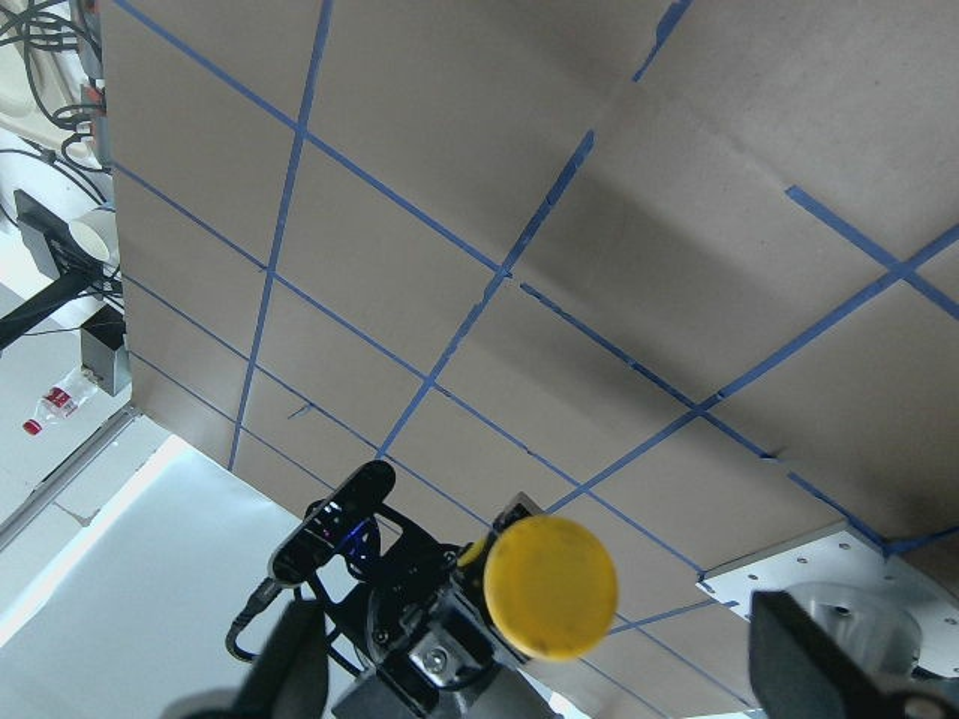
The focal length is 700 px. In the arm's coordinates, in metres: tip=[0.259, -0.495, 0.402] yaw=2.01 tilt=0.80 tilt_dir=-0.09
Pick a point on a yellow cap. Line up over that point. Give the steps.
Yellow cap: pixel (550, 572)
Going straight down, the gripper lands at: (814, 22)
Gap right in the picture ≈ -0.012 m
Gap up in the picture ≈ -0.067 m
Picture right, in the arm's axes = (cos(yaw), sin(yaw)) = (cos(2.01), sin(2.01)) = (-0.425, 0.905)
Picture up, in the arm's axes = (-sin(yaw), cos(yaw)) = (-0.905, -0.425)
Move = gap right × picture right + gap up × picture up = -0.012 × (-0.425, 0.905) + (-0.067) × (-0.905, -0.425) = (0.066, 0.018) m
Target = tip + move = (0.259, -0.495) + (0.066, 0.018) = (0.325, -0.477) m
Length of the move = √(0.066² + 0.018²) = 0.068 m
Already lined up (within 0.02 m)? 0.068 ≥ 0.02, so no
